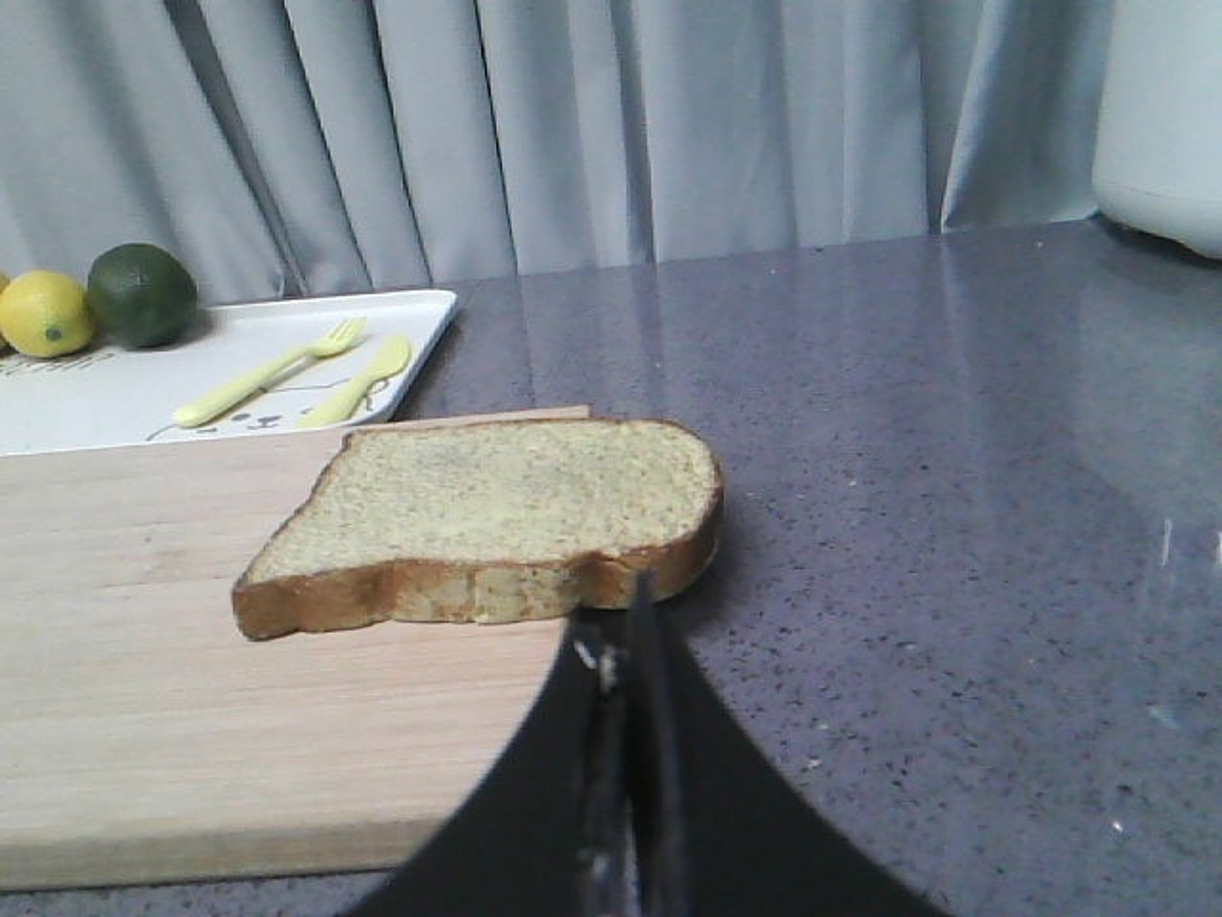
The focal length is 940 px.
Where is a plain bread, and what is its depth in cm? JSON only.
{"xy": [499, 518], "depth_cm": 29.6}
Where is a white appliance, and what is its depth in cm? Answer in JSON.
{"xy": [1165, 113], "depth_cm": 56.7}
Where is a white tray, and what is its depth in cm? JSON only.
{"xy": [113, 383], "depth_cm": 58.3}
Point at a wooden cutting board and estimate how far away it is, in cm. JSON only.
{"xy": [132, 648], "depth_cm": 28.1}
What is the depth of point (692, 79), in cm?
70.5
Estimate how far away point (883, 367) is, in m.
0.489
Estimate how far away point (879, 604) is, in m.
0.292
